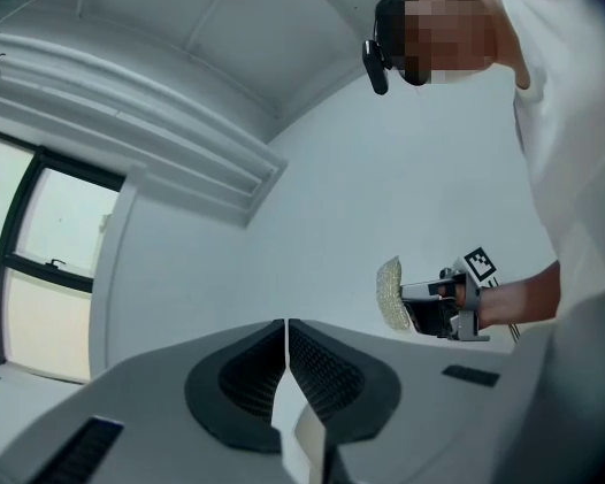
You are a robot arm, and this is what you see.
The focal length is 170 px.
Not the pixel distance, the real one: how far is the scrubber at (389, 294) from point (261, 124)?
213 cm.
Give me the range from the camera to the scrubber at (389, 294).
28 cm.
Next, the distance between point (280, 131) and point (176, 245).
156 cm.
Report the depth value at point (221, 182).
141 cm.
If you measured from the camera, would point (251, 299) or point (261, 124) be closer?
Point (251, 299).
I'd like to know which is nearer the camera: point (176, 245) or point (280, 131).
Point (176, 245).
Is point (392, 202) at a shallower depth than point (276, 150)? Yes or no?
Yes.
